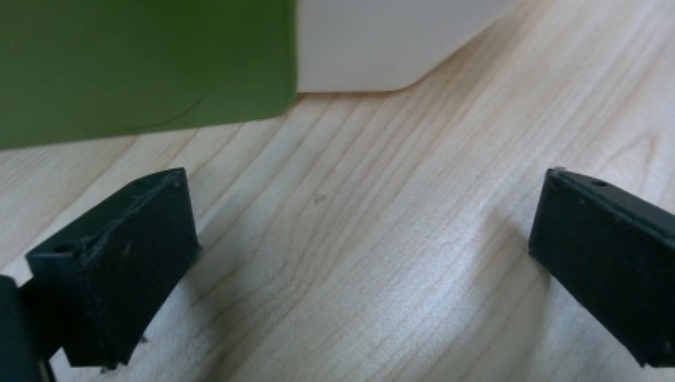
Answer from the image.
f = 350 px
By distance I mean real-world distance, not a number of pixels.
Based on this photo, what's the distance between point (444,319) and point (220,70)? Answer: ~87 millimetres.
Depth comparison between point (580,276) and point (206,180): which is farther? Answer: Point (206,180).
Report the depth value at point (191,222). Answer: ~84 millimetres.
